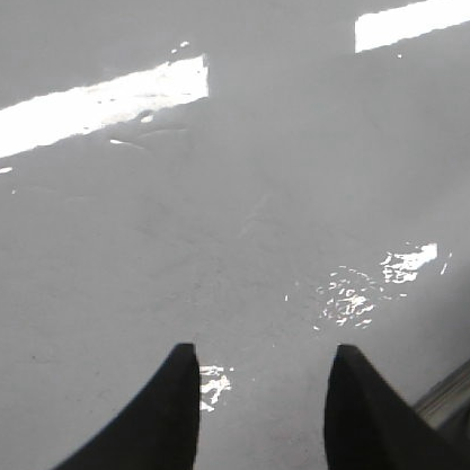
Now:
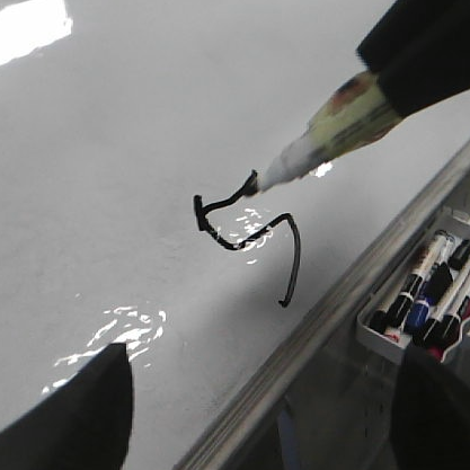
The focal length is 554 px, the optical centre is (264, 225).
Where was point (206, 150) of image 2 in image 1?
[356, 203]
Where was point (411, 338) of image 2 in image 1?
out of view
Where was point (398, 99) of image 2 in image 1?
moved
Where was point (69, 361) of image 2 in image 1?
[208, 371]
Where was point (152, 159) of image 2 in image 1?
[307, 203]
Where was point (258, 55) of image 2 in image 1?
[415, 125]
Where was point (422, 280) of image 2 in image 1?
out of view
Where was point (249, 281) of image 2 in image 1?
[381, 337]
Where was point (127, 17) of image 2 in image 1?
[304, 76]
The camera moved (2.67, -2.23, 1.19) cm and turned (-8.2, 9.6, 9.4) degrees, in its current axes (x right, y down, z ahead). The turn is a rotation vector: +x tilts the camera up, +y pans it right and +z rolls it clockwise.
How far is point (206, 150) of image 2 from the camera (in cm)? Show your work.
Same point in image 1: (356, 203)
Lens distortion: small
With the camera's turn undone = (356, 203) rotated by (8.2, -9.6, -9.4) degrees = (252, 116)
Parallax in x = 252 - 206 = 46 px
Pixels from centre = 252 - 264 = -12 px
Depth = (focal length × move right - pixels from centre × move ahead) / parallax = (554 × 2.67 - (-12) × 1.19) / 46 = (1479.18 - (-14.28)) / 46 = 1493.46 / 46 = 32.5 cm
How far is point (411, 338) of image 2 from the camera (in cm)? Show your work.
Same point in image 1: out of view, so can't triangulate
Depth by eye ≈ 51.7 cm
